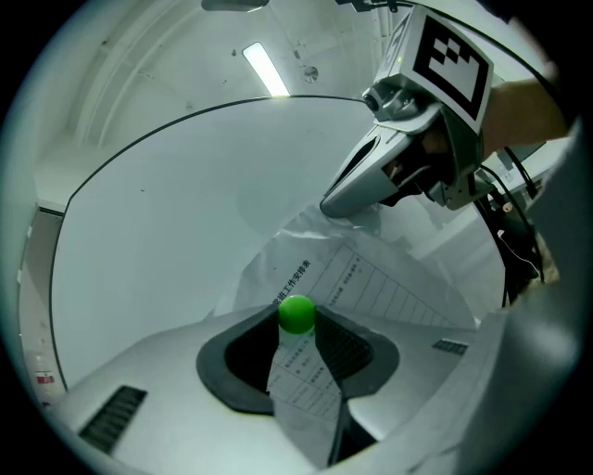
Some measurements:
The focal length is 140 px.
<question>Given the surface at (349, 126) and the surface at (175, 276), return the one farther from the camera. Tell me briefly.</question>
<answer>Farther: the surface at (349, 126)</answer>
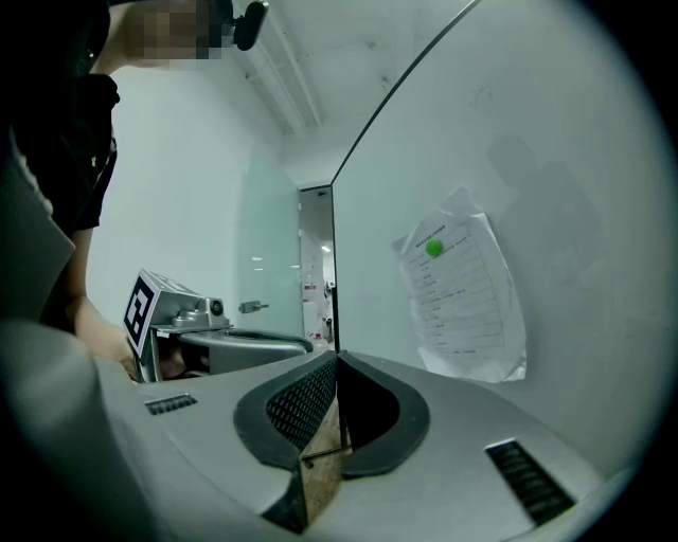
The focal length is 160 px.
<question>Given the paper at pixel (462, 296) and the surface at (395, 192), return the one farther from the camera. Tell me briefly.</question>
<answer>Farther: the surface at (395, 192)</answer>
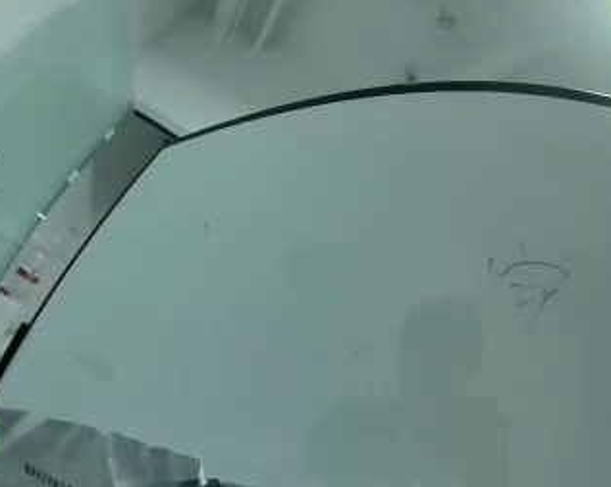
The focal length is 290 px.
<question>Given the surface at (374, 174) and the surface at (118, 141), return the one farther from the camera. Tell me briefly.</question>
<answer>Farther: the surface at (118, 141)</answer>
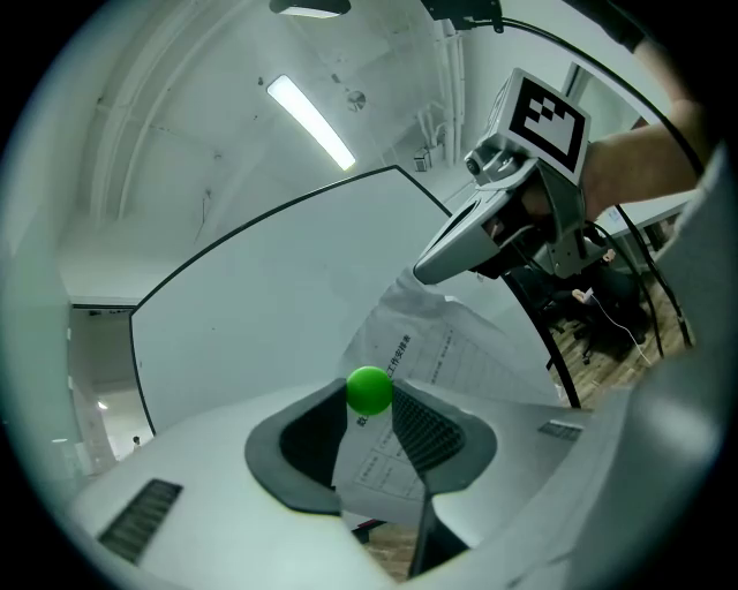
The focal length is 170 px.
<question>Given the small green ball at pixel (369, 391) and the surface at (314, 334), return the one farther from the camera. Tell me briefly.</question>
<answer>Farther: the surface at (314, 334)</answer>
